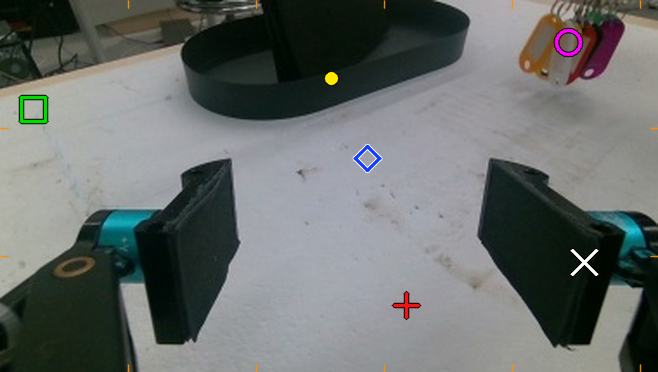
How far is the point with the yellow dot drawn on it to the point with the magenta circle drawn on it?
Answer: 18.1 cm
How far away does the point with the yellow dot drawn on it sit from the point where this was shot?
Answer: 28.7 cm
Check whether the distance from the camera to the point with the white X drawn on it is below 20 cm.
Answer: yes
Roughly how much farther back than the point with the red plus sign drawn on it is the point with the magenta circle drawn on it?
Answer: 11.0 cm
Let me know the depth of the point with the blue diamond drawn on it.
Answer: 25.3 cm
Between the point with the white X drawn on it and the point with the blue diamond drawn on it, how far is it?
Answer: 18.8 cm
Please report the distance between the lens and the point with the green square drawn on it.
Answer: 30.4 cm
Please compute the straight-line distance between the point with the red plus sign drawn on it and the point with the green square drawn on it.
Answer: 33.0 cm
